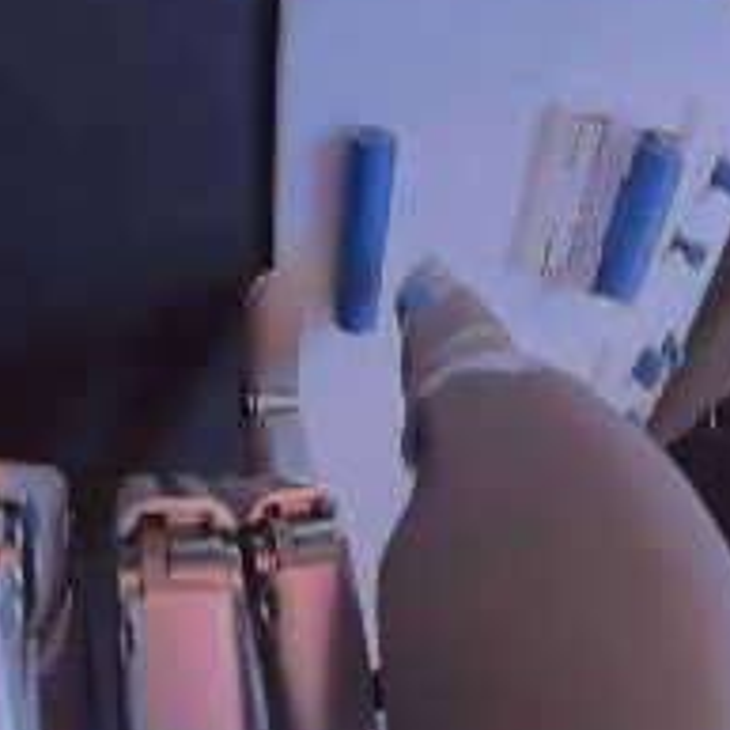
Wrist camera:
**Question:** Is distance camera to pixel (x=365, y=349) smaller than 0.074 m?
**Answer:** No.

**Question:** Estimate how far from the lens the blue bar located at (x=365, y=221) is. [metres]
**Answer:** In this image, the depth of the blue bar located at (x=365, y=221) is roughly 0.139 m.

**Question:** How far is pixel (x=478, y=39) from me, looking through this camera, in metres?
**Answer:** The camera is separated from pixel (x=478, y=39) by 0.149 m.

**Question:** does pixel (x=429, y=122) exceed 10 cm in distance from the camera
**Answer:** Yes.

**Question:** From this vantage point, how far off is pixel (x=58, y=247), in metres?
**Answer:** From the lens, pixel (x=58, y=247) is about 0.109 m away.

